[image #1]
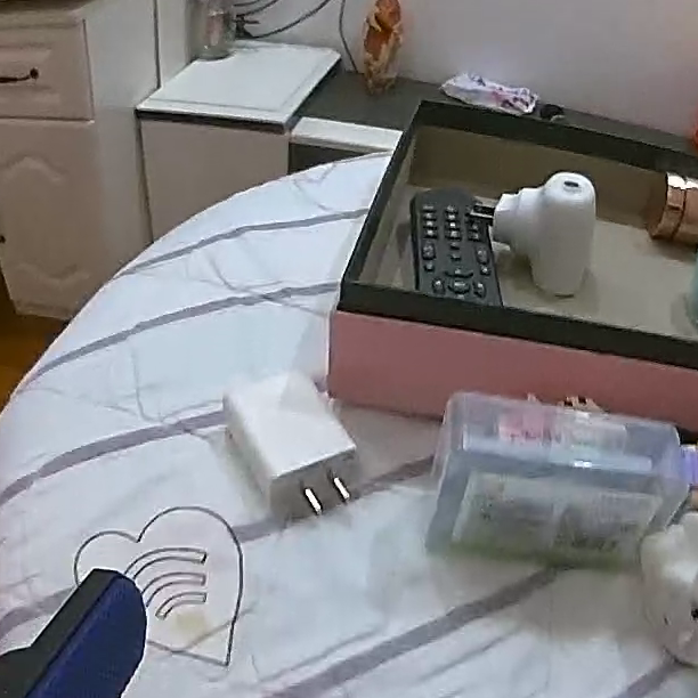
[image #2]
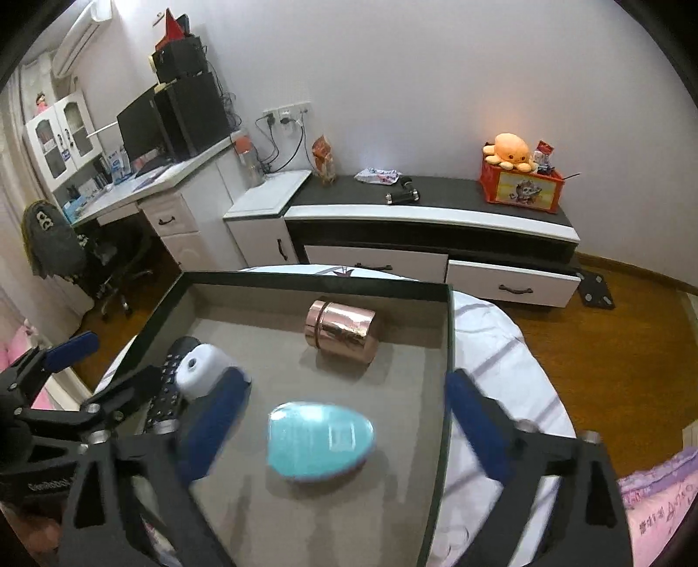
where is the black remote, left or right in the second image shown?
left
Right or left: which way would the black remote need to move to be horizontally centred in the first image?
left
